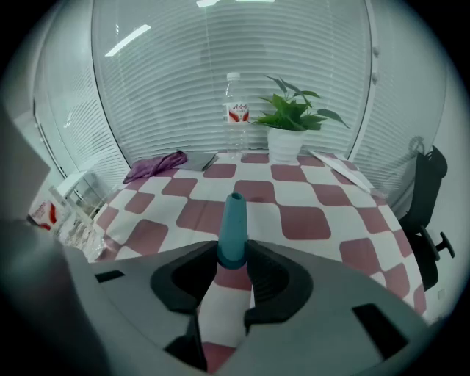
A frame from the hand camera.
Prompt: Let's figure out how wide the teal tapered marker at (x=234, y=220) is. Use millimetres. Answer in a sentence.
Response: I'd put it at 28 millimetres.

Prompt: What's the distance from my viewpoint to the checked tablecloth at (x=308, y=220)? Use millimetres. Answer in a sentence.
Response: It's 161 millimetres away.

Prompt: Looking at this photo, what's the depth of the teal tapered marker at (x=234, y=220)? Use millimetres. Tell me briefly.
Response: Depth: 117 millimetres.

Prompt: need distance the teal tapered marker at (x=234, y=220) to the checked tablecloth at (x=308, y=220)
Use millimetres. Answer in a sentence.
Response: I get 134 millimetres.

